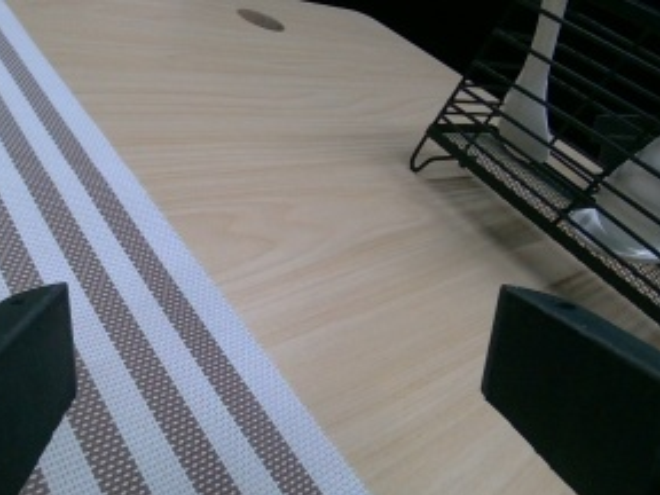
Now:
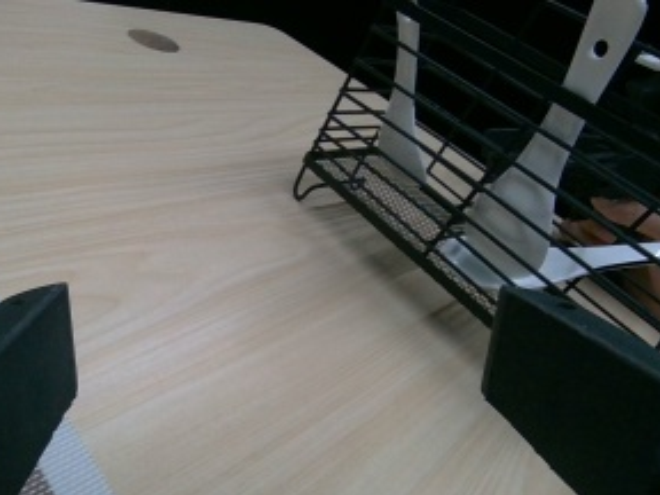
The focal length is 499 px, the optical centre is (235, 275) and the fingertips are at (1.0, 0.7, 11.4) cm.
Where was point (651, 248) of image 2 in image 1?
out of view
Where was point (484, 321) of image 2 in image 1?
[619, 289]
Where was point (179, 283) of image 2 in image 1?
[324, 233]
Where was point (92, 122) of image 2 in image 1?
[223, 88]
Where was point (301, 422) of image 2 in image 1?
[449, 363]
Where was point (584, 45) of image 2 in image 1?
out of view
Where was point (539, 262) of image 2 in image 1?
out of view
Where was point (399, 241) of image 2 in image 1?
[527, 210]
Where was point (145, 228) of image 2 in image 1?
[285, 183]
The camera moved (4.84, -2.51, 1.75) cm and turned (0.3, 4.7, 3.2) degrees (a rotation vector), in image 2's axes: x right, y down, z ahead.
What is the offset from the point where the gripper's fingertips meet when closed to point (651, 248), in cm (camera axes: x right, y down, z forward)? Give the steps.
Same point in image 1: out of view, so can't triangulate
Depth ≈ 23.3 cm
Right of the camera ≈ 19.7 cm
Down from the camera ≈ -1.3 cm
Offset = (right, down, depth) − fingertips = (19.7, -1.3, 23.3) − (1.0, 0.7, 11.4) = (18.7, -2.0, 11.9) cm
Is that point where the fingertips would close? no
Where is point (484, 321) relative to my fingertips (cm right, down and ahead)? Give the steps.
Same point in image 1: (619, 289)
Lens distortion: small
With the camera's turn undone = (619, 289) rotated by (-0.3, -4.7, -3.2) degrees = (558, 272)
Disparity in x = 558 − 484 = 74 px
Pixels from centre = 558 − 235 = 323 px
Depth = (focal length × move right − pixels from centre × move ahead) / disparity = (499 × 4.84 − 323 × 1.75) / 74 = (2415.16 − 565.25) / 74 = 1849.91 / 74 = 25.0 cm
Right of the camera = (x − centre x) × depth / focal length = (484 − 235) × 25.0 / 499 = 12.5 cm
Down from the camera = (y − centre y) × depth / focal length = (321 − 275) × 25.0 / 499 = 2.3 cm
Offset = (right, down, depth) − fingertips = (12.5, 2.3, 25.0) − (1.0, 0.7, 11.4) = (11.5, 1.6, 13.6) cm
Is that point where the fingertips would close? no
